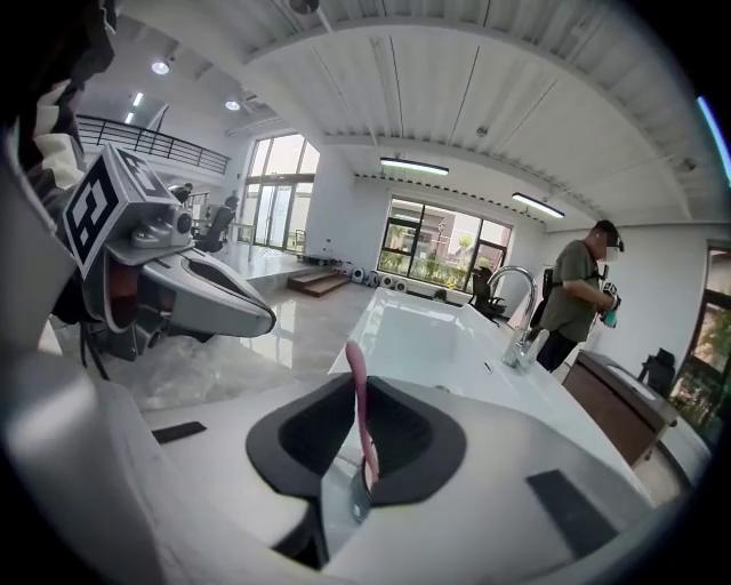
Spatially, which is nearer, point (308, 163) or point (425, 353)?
point (425, 353)

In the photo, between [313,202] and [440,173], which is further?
[313,202]

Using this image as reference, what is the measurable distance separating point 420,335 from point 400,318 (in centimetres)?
10.9

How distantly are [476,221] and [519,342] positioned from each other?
4.41 meters

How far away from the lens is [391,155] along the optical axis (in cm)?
261.7

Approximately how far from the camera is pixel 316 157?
13.865ft

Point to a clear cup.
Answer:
(355, 502)

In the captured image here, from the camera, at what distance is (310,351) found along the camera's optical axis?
4.641ft

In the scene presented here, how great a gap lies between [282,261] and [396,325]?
355.8cm

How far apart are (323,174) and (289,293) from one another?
3.41 meters

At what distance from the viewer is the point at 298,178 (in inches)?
176.47

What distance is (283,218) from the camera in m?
4.94

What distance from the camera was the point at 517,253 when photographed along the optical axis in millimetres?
3314

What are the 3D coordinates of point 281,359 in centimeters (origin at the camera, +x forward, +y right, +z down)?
(123.3, -64.1, 53.4)

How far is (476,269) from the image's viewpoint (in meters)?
3.85

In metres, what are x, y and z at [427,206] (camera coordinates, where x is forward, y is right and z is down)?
(3.826, 1.577, -2.084)

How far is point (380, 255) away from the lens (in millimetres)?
4419

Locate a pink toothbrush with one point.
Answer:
[360, 389]

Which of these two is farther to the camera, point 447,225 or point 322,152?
point 447,225
